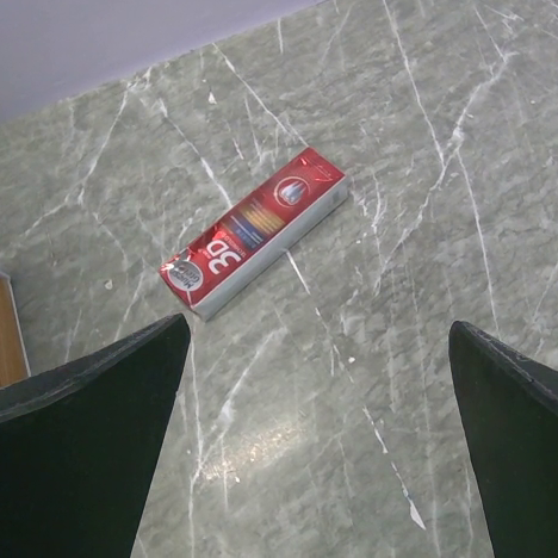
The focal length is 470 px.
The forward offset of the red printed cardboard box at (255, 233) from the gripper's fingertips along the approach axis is 0.232 meters.
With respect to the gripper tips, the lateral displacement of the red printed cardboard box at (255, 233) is 0.072 meters left.
